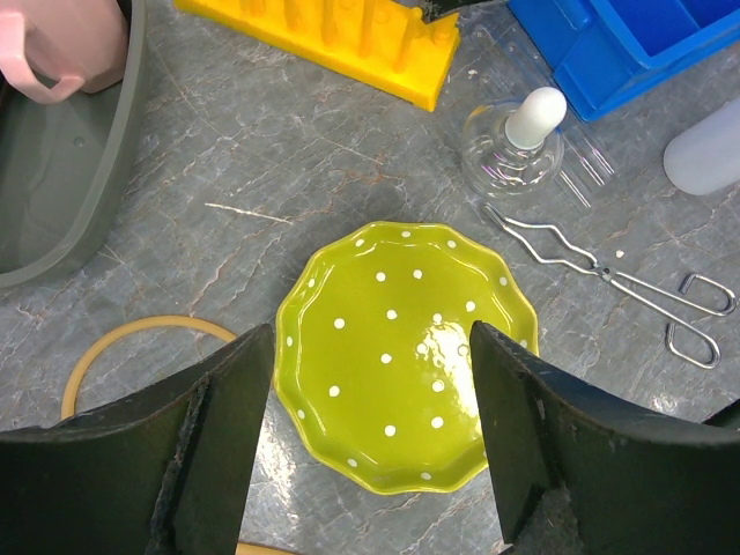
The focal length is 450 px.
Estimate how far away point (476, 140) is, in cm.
33.7
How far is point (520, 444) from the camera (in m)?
0.10
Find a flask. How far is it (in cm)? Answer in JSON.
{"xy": [515, 145], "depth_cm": 31.8}
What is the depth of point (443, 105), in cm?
39.0
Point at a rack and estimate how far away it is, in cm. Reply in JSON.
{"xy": [335, 35], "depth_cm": 37.5}
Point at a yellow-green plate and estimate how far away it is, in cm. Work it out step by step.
Location: (399, 382)
Opposite edges: (343, 474), (453, 230)
Span in the image = sqrt((453 - 343)^2 + (474 - 230)^2) = 268 px
Actual span: about 19.0 cm
Distance from the camera = focal length * actual span / span in the image = 450 * 19.0 / 268 = 31.9 cm
